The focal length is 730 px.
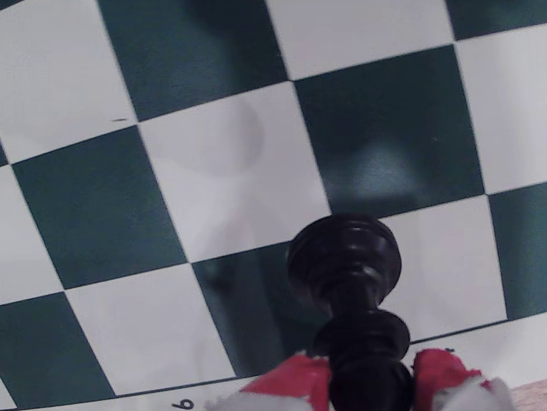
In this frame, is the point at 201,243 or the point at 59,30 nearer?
the point at 59,30

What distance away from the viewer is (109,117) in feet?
0.54

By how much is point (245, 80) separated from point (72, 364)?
97 millimetres

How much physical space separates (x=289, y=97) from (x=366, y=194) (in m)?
0.03

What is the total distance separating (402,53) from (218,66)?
0.04 meters

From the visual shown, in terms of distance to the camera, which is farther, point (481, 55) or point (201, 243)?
point (201, 243)

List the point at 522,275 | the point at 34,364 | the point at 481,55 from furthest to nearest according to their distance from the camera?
the point at 34,364, the point at 522,275, the point at 481,55

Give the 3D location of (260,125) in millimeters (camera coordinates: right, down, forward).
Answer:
(-3, -18, 163)

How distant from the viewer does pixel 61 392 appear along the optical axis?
0.20 metres

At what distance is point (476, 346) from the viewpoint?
18.4 cm

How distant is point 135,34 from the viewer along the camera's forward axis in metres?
0.15

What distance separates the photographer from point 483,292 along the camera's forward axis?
177 mm

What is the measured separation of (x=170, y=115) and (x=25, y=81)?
3.8 centimetres

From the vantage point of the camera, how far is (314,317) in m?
0.18

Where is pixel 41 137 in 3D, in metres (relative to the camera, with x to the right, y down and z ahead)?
(-0.057, -0.017, 0.167)

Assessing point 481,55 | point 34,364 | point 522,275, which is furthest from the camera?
point 34,364

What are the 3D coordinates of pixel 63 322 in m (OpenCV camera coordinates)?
(-0.059, 0.032, 0.189)

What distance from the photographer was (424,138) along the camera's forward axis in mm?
161

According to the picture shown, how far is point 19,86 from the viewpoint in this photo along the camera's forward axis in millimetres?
162

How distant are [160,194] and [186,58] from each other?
34 millimetres

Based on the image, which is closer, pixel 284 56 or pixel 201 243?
pixel 284 56

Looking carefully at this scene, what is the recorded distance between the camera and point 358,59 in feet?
0.51

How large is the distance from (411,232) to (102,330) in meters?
0.09
